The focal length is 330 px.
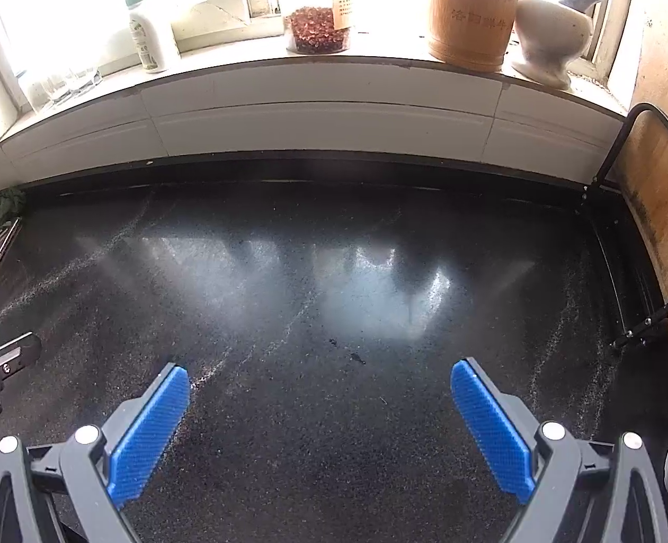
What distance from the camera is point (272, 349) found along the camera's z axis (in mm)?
310

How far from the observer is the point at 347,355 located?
1.000 feet

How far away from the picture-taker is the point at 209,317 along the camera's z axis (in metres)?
0.33

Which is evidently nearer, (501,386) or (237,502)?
(237,502)

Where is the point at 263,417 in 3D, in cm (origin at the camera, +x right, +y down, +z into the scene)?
(-6.5, 13.5, 27.4)

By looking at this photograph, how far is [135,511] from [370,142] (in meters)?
0.50

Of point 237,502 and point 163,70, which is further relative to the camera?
point 163,70

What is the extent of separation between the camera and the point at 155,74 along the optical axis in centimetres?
31.9

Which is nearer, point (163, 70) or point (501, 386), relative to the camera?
point (501, 386)

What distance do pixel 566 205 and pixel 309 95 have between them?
39.2 centimetres

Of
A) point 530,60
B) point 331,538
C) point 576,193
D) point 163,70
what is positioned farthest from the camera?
point 576,193

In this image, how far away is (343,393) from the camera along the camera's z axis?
11.22 inches

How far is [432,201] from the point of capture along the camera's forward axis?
40.5cm

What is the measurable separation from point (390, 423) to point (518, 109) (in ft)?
1.22

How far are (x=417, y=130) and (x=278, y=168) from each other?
0.614ft

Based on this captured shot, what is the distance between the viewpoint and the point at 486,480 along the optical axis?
23.0cm

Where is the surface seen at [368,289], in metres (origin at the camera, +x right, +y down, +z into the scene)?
(0.036, 0.019, 0.341)

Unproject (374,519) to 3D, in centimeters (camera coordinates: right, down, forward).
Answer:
(3.7, 21.5, 22.0)

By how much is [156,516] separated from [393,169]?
1.589ft

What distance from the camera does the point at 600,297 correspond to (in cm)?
31.8

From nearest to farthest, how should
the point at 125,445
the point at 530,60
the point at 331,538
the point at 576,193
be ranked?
the point at 125,445, the point at 331,538, the point at 530,60, the point at 576,193

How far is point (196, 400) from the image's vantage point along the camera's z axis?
0.28 metres

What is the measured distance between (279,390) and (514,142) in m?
0.40
